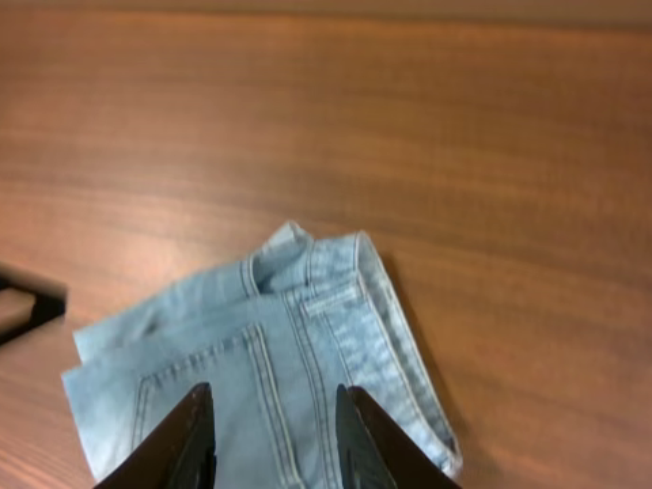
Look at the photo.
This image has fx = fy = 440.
d_depth(the surface at x=527, y=313, the surface at x=150, y=453) = 28.9 centimeters.
sensor-to-surface at x=360, y=211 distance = 40.0 centimeters.
depth of the surface at x=610, y=188 = 37.1 centimeters.
